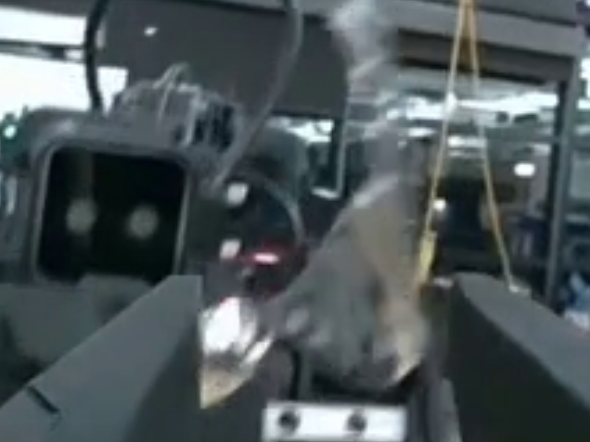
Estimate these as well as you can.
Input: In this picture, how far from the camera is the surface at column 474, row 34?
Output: 5136 mm or so.
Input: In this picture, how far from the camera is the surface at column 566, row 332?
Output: 92 mm or so.
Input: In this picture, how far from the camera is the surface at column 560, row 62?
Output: 5208 mm or so.
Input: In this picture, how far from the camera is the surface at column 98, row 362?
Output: 80 mm or so.
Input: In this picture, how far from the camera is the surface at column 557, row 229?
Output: 5285 mm or so.
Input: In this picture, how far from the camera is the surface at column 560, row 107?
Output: 5236 mm or so.
